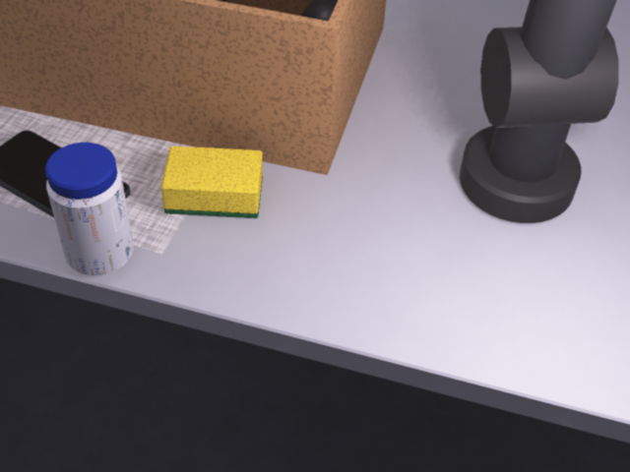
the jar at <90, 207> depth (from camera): 71.1 cm
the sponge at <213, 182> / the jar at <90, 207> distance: 13.4 cm
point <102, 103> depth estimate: 88.5 cm
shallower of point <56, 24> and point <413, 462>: Point <56, 24>
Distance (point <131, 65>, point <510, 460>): 107.2 cm
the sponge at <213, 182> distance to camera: 81.0 cm
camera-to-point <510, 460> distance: 158.7 cm
